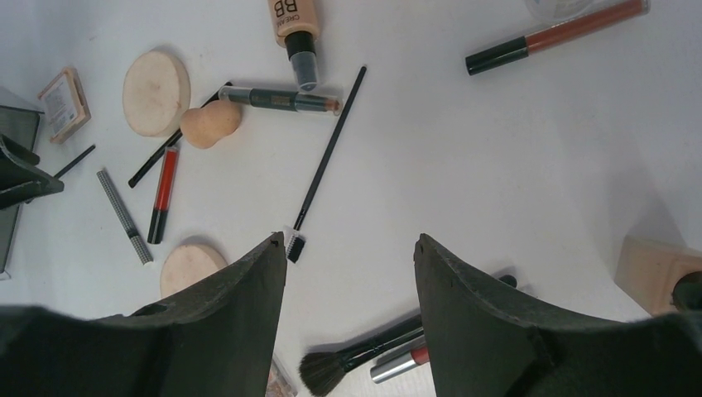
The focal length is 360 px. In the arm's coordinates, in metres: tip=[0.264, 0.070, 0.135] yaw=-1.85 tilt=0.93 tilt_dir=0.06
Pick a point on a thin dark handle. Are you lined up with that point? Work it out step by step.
Thin dark handle: pixel (142, 171)
Going straight down, the gripper lands at: (421, 214)
Gap right in the image ≈ -0.307 m
Gap up in the image ≈ 0.038 m
Image right, in the arm's axes = (cos(yaw), sin(yaw)) = (cos(-1.85), sin(-1.85)) = (-0.276, -0.961)
Image up, in the arm's axes = (-sin(yaw), cos(yaw)) = (0.961, -0.276)
Move = gap right × image right + gap up × image up = -0.307 × (-0.276, -0.961) + 0.038 × (0.961, -0.276) = (0.121, 0.285) m
New position = tip + move = (0.264, 0.070) + (0.121, 0.285) = (0.385, 0.355) m
Distance to move = √(0.121² + 0.285²) = 0.310 m
Lined up (within 0.02 m)? 0.310 ≥ 0.02, so no
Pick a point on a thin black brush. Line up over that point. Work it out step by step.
Thin black brush: pixel (295, 244)
Going straight down, the gripper lands at: (421, 214)
Gap right in the image ≈ -0.110 m
Gap up in the image ≈ -0.029 m
Image right, in the arm's axes = (cos(yaw), sin(yaw)) = (cos(-1.85), sin(-1.85)) = (-0.276, -0.961)
Image up, in the arm's axes = (-sin(yaw), cos(yaw)) = (0.961, -0.276)
Move = gap right × image right + gap up × image up = -0.110 × (-0.276, -0.961) + (-0.029) × (0.961, -0.276) = (0.002, 0.114) m
New position = tip + move = (0.264, 0.070) + (0.002, 0.114) = (0.266, 0.184) m
Distance to move = √(0.002² + 0.114²) = 0.114 m
Lined up before moving (within 0.02 m)? 0.114 ≥ 0.02, so no
